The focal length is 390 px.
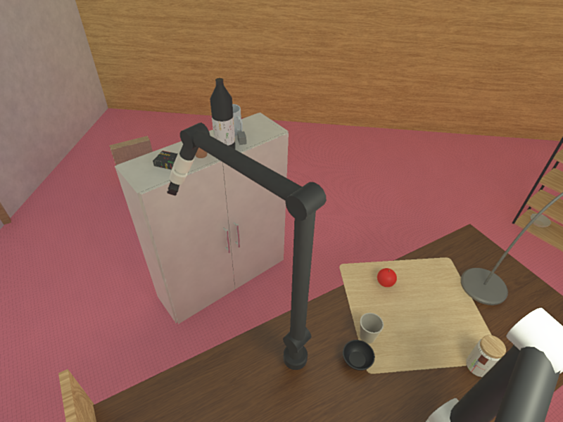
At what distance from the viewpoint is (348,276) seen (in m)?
1.361

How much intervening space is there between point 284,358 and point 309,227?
0.523 metres

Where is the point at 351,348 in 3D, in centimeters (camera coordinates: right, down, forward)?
(20.6, 40.4, 115.1)

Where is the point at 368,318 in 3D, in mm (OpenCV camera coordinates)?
(261, 322, 1176)

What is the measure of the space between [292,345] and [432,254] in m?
0.696

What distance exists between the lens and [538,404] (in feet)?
2.146

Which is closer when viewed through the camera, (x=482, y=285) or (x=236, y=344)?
(x=236, y=344)

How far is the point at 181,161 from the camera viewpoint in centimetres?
104.4

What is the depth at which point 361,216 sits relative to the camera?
2.733 m

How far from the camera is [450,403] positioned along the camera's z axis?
36.36 inches

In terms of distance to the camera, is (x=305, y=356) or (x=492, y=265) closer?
(x=305, y=356)

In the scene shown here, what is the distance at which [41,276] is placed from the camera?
2.297 metres

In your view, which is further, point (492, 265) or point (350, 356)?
point (492, 265)

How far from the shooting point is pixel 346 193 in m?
2.921

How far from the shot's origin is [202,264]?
1.941m

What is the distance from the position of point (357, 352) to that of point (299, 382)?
194 millimetres

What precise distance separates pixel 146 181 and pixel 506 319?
1.354 meters
